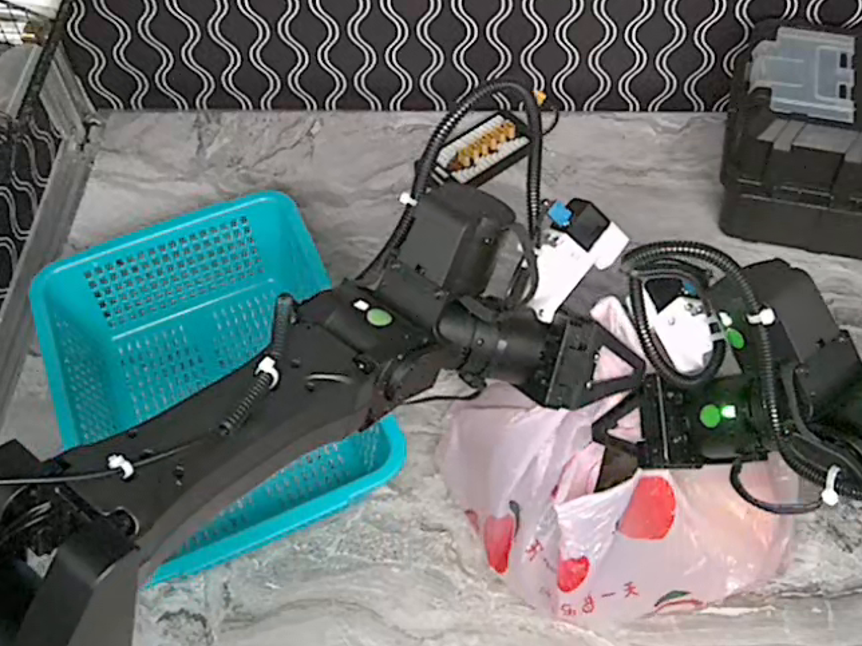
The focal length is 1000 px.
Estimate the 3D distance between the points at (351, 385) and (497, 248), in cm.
14.7
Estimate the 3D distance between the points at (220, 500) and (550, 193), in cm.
71.2
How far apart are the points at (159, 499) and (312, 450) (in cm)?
11.5
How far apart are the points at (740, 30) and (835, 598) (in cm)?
63.3
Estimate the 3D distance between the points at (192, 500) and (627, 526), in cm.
40.4
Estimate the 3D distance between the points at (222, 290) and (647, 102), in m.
0.569
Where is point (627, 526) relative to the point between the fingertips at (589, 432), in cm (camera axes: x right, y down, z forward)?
3.0, 7.4, 0.0
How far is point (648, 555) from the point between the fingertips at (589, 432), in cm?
10.7
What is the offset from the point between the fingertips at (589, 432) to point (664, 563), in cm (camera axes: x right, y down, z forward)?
5.6, 9.8, -1.8
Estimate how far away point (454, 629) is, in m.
0.853
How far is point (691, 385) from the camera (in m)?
0.700
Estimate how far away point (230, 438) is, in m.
0.514
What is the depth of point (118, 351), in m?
1.021
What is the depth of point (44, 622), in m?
0.437
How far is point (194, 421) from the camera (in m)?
0.515
